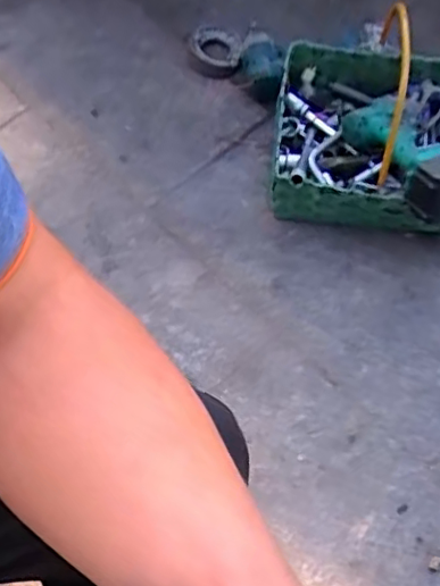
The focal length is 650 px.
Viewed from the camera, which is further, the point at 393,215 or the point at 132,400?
the point at 393,215

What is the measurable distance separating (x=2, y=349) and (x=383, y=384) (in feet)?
2.465

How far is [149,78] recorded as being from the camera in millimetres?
1274

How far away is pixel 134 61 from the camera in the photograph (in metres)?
1.262

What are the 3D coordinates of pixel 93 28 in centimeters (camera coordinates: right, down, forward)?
(-23.5, -48.5, 129.2)

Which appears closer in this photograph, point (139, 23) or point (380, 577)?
point (380, 577)

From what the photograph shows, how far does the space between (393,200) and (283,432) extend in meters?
0.383

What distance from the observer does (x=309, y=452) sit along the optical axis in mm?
894

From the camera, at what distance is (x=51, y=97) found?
1244 millimetres

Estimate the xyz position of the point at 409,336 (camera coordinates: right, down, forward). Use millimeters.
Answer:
(293, 69, 995)

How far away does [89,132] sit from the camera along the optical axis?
1.164m

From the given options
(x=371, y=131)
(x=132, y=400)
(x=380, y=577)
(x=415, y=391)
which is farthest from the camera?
(x=371, y=131)

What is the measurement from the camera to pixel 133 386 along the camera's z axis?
0.969 ft

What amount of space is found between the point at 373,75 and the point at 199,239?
402 mm

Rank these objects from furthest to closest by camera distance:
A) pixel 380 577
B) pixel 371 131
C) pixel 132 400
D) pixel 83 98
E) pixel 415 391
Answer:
pixel 83 98 > pixel 371 131 > pixel 415 391 > pixel 380 577 > pixel 132 400

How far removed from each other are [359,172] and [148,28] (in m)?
0.505

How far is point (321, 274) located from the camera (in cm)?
105.6

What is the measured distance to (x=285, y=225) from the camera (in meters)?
1.093

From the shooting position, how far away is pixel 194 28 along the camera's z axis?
1.289 m

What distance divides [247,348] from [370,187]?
0.300m

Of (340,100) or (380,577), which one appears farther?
(340,100)

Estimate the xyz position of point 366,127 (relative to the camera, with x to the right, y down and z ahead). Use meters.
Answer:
(0.232, -0.257, 1.070)

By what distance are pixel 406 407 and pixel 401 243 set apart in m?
0.277
